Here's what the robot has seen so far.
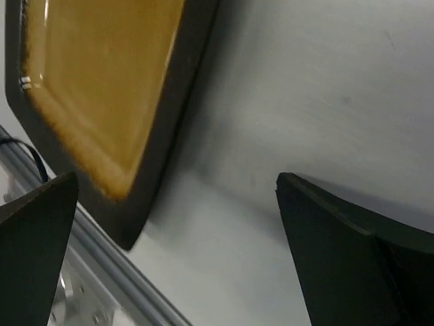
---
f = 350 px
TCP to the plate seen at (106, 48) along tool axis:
3.7 inches
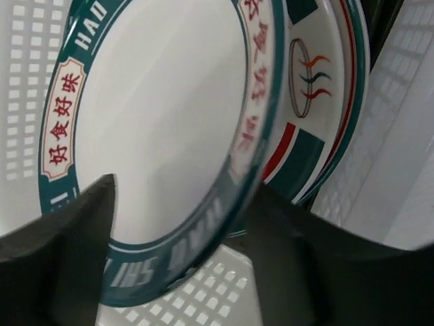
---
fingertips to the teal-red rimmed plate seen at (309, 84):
3.0 inches
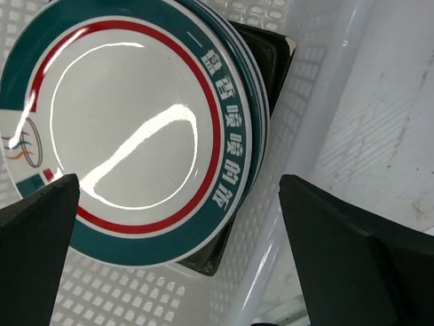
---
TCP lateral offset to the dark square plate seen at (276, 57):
Right by 2.7 inches
